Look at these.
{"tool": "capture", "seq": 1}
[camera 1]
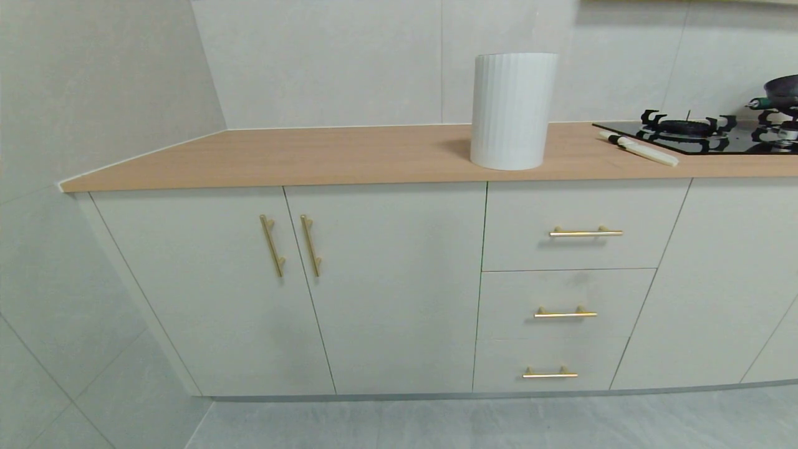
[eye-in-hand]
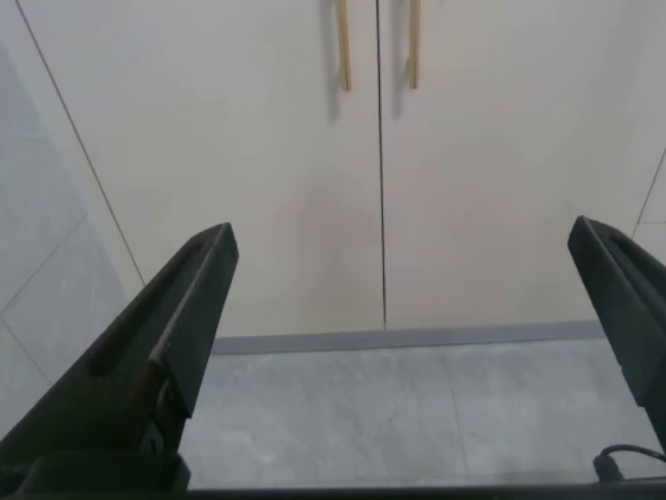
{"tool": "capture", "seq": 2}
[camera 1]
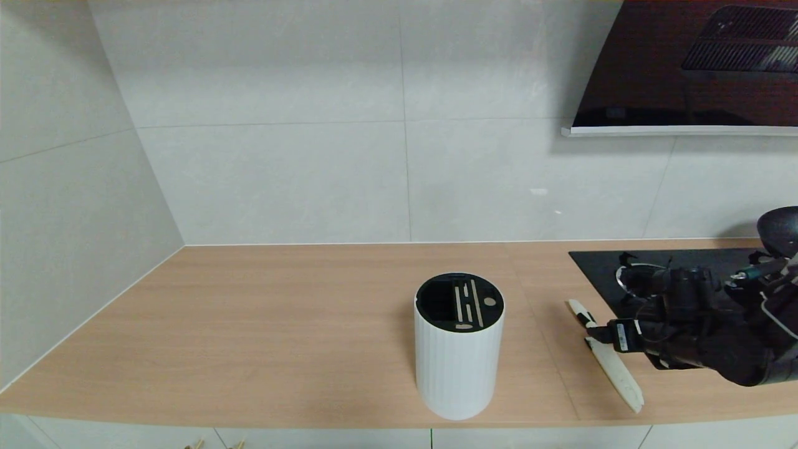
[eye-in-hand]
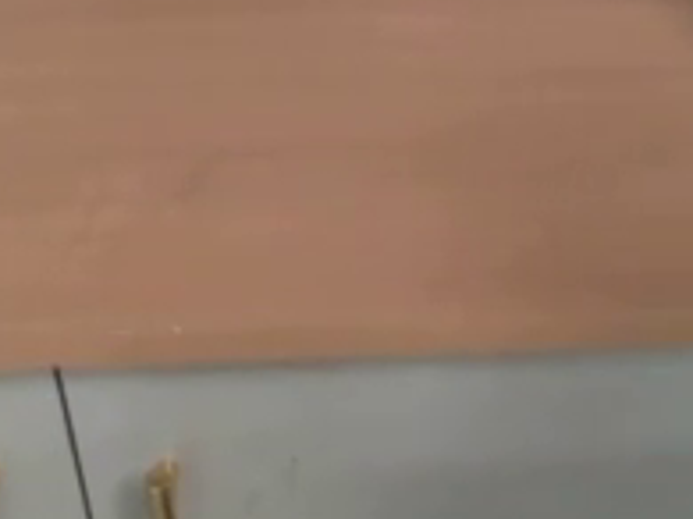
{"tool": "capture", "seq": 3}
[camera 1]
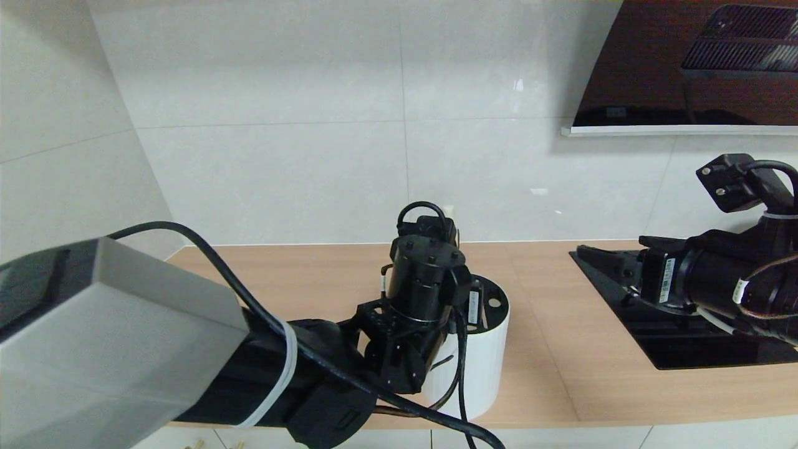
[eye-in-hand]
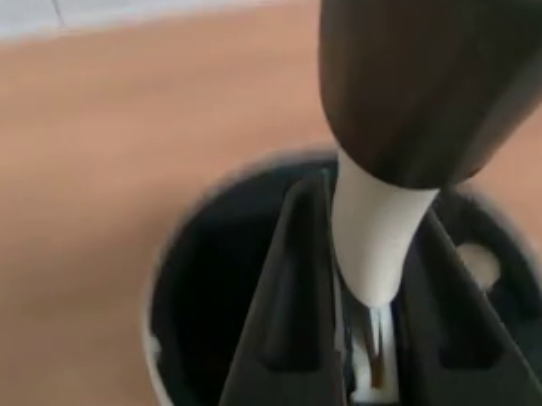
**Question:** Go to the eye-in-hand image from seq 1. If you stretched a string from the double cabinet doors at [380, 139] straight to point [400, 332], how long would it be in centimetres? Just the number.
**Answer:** 45.1

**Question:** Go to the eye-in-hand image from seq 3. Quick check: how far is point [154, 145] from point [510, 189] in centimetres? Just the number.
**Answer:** 31.0

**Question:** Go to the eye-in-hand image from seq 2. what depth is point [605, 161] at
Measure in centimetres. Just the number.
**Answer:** 51.3

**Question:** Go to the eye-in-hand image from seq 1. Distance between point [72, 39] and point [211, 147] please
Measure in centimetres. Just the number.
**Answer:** 19.5

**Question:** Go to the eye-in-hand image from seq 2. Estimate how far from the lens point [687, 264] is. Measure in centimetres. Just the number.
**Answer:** 46.2

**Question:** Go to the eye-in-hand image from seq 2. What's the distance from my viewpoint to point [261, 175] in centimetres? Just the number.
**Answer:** 50.4

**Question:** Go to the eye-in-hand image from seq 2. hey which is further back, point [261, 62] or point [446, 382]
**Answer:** point [261, 62]

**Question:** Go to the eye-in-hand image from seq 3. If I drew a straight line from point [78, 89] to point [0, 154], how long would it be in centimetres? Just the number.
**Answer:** 9.9

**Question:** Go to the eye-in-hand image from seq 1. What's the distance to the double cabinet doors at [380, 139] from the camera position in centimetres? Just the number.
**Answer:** 61.3

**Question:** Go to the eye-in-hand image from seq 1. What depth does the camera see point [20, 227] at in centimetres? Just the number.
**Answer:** 57.8

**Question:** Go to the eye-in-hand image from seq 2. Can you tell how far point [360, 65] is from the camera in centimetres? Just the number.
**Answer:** 57.4

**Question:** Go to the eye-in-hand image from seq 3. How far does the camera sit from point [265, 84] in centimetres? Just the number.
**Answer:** 57.7

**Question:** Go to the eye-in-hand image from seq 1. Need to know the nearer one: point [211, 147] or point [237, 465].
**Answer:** point [211, 147]

